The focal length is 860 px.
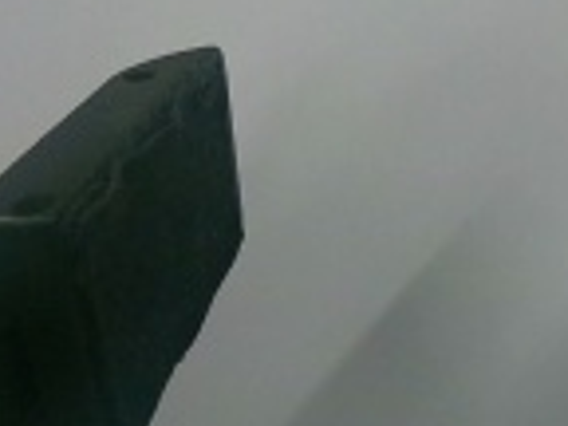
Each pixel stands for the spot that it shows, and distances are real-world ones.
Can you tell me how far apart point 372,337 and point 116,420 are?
0.05 metres

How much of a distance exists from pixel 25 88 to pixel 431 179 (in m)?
0.07

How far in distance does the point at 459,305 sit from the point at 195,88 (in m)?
0.05

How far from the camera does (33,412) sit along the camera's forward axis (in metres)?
0.08

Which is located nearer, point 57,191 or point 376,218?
point 57,191

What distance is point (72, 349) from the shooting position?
0.08m

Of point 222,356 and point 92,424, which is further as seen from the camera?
point 222,356

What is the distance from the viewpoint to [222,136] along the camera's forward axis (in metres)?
0.10

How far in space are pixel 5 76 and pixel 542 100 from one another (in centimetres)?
9.3

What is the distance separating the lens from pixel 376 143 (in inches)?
5.62

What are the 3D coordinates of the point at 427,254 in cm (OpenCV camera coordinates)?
(2.2, 0.6, 13.2)

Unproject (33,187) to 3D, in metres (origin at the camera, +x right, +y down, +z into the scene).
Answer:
(-0.021, -0.003, 0.082)

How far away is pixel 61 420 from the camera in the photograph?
0.08 meters

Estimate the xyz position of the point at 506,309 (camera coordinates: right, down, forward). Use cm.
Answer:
(3.3, 1.5, 12.6)

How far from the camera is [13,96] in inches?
6.29

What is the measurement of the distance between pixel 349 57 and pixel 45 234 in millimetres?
86

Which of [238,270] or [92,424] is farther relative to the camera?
[238,270]

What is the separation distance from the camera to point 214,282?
10.3cm

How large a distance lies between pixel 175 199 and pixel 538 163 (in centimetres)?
6.7

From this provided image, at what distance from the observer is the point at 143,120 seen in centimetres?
9.1

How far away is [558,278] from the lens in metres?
0.13
